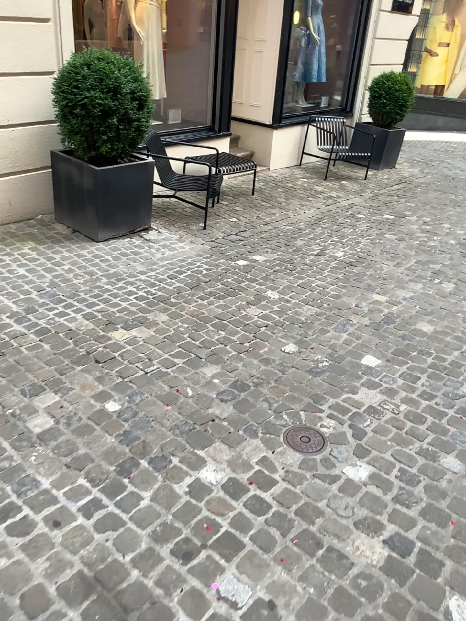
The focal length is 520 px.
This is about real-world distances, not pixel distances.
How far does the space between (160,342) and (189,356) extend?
222 millimetres

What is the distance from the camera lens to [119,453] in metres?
2.06

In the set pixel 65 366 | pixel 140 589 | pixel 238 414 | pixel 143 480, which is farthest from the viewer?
pixel 65 366

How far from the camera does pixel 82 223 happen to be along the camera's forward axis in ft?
13.9

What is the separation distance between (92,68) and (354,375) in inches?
116

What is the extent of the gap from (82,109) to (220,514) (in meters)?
3.19

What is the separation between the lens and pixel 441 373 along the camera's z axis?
270cm

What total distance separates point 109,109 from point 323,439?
2967 millimetres

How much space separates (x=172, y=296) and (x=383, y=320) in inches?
54.4

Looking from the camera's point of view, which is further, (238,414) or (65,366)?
(65,366)

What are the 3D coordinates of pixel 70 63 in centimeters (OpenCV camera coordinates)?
(-122, -182, 390)

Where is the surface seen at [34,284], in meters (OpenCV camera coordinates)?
(-1.35, -0.14, 3.51)

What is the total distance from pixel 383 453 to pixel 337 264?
7.42 ft

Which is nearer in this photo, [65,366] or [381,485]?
[381,485]

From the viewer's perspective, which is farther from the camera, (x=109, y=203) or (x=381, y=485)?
(x=109, y=203)

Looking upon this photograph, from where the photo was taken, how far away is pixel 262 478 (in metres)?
1.97

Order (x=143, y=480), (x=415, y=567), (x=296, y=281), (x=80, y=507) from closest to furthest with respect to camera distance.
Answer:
(x=415, y=567) → (x=80, y=507) → (x=143, y=480) → (x=296, y=281)

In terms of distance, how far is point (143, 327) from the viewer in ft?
9.94

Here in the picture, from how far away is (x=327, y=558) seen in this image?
1664 mm

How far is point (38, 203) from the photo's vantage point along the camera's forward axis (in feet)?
14.7

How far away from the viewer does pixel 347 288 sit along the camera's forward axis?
3709 mm

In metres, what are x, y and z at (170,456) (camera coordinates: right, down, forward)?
(-0.25, 0.61, 2.06)

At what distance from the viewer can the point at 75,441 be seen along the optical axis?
211 centimetres
